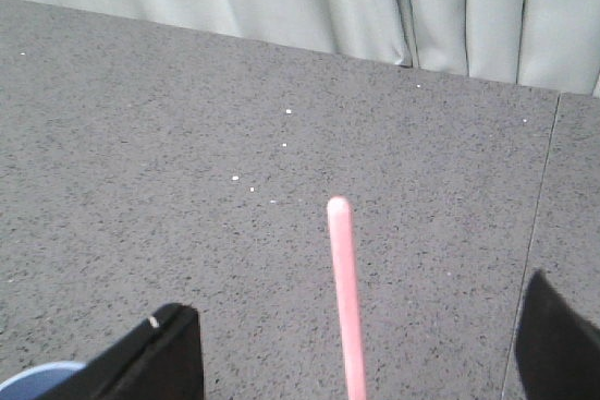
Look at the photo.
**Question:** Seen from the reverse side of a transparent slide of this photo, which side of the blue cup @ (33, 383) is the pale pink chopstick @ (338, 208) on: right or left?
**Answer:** Left

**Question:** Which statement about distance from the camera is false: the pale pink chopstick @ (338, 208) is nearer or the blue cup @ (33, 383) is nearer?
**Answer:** The blue cup is nearer

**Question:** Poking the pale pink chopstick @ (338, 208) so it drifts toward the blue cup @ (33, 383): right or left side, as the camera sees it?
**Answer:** Right

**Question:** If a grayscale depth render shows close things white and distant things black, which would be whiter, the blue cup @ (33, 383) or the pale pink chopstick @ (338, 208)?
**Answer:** The pale pink chopstick

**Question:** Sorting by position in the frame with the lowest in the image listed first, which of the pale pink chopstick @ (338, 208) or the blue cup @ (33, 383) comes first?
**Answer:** The blue cup

